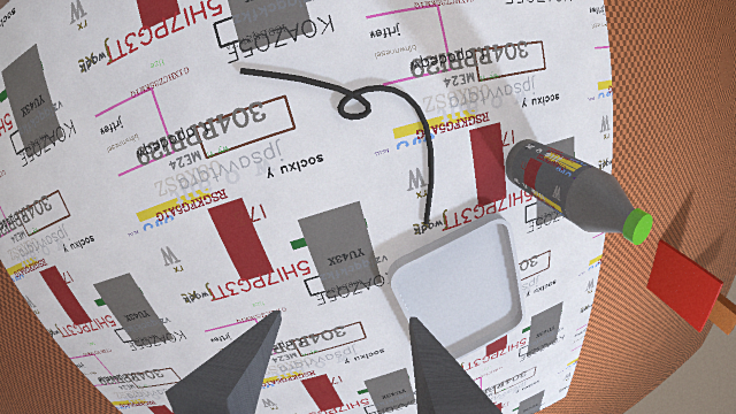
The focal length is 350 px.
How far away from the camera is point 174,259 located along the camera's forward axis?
1.200ft

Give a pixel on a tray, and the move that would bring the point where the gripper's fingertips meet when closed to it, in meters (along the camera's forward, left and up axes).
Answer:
[464,285], offset (0.294, -0.147, -0.053)

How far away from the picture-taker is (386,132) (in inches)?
14.15

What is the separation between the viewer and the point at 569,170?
0.994 ft

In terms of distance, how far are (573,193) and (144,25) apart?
1.484 ft

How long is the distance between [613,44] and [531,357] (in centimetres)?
137.9

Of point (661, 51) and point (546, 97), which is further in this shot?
point (661, 51)

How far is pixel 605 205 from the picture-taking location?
26.0 centimetres

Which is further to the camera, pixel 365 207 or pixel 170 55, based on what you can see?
pixel 365 207

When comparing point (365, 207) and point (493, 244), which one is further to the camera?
point (493, 244)

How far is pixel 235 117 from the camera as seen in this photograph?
1.054ft

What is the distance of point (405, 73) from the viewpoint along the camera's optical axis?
0.337m

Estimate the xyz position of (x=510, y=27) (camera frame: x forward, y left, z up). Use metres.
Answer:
(0.335, -0.162, 0.206)

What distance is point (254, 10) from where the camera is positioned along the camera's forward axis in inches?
11.15

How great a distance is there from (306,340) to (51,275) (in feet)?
1.276

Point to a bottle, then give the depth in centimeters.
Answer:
(576, 191), 28.6 centimeters

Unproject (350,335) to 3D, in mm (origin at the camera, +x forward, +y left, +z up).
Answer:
(463, 25, -180)

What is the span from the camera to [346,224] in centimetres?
39.3

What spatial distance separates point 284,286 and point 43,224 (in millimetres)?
343
